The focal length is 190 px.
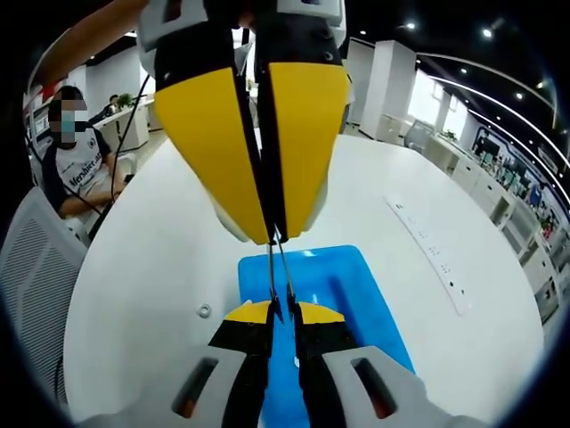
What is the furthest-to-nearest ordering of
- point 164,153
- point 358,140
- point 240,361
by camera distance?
point 358,140, point 164,153, point 240,361

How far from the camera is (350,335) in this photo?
0.068m

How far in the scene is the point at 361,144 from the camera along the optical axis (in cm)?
64.7

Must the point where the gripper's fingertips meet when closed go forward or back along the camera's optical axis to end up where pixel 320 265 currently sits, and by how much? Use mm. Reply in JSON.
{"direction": "forward", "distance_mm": 68}

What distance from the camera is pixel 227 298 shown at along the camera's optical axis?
0.183 meters

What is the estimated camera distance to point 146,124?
244.4 cm

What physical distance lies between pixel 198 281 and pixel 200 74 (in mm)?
209

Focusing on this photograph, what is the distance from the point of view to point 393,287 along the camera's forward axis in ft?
0.689

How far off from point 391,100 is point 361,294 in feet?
14.359

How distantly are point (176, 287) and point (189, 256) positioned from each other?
0.154 feet

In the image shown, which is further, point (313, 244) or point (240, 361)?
point (313, 244)

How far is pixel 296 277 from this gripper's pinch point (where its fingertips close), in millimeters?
72

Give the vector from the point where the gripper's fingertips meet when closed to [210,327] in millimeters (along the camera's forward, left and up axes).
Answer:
(29, 80, -47)

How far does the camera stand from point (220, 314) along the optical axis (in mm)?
168

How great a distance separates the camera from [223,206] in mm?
46

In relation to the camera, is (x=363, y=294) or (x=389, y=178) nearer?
(x=363, y=294)

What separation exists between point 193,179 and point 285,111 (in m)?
0.365

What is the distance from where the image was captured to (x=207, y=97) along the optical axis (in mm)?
34

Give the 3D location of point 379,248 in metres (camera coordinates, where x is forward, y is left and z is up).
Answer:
(0.262, -0.142, -0.045)

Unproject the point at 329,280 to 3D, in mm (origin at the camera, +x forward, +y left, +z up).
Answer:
(210, -50, -73)

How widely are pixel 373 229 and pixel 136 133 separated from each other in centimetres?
358.5

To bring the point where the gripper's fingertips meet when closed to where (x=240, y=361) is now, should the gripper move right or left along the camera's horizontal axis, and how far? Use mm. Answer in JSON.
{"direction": "left", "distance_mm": 21}

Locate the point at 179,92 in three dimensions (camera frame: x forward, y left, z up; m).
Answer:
(0.032, 0.026, 0.030)

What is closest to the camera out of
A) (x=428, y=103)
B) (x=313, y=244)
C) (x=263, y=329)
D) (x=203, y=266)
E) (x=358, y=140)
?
(x=263, y=329)

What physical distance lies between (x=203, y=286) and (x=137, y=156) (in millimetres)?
3090

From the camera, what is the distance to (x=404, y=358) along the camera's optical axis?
100 mm

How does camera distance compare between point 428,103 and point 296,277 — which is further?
point 428,103
